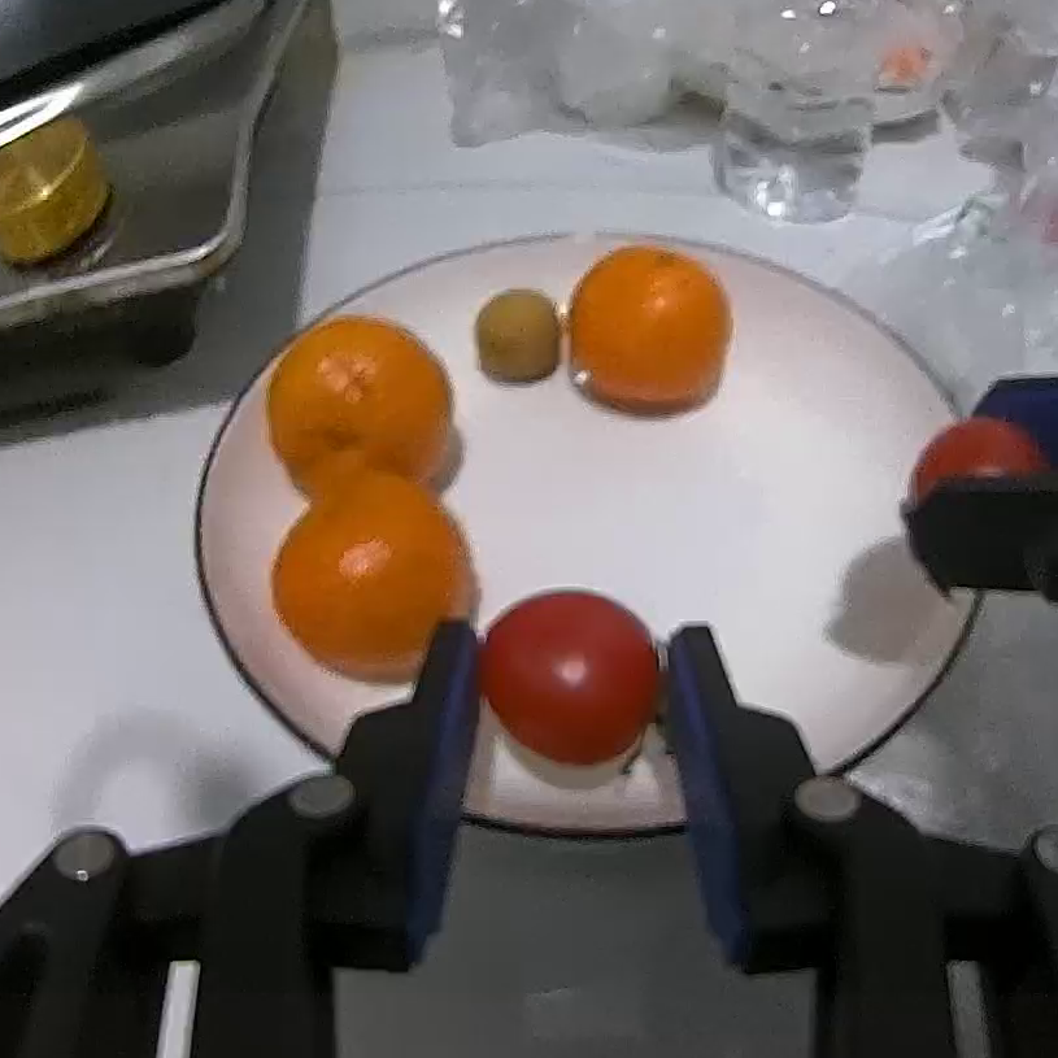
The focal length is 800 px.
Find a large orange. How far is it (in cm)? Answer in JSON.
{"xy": [374, 564], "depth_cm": 13.9}
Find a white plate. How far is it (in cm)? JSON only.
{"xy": [749, 517], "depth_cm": 18.9}
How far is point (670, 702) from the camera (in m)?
0.109
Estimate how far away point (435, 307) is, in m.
0.224
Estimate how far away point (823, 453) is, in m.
0.202
